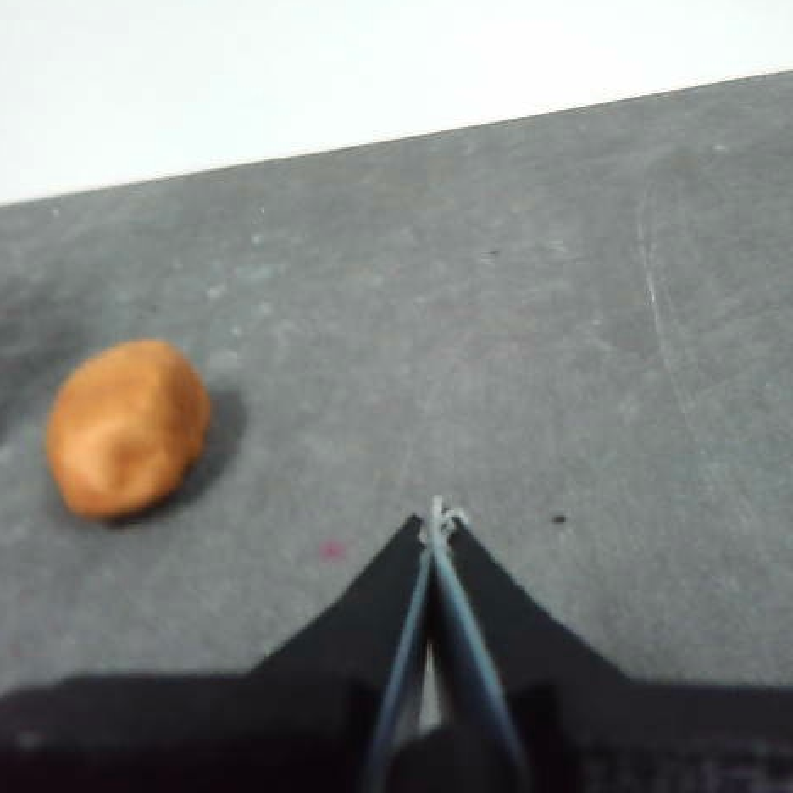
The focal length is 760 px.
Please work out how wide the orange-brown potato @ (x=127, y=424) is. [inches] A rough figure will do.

3 in

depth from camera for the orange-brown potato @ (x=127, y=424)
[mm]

305 mm

